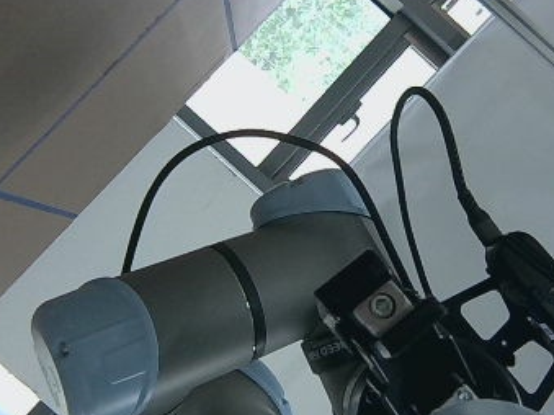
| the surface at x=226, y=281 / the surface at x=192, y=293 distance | 2.4 cm |
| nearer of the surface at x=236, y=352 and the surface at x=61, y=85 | the surface at x=236, y=352 |
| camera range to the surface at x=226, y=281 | 47.1 cm |
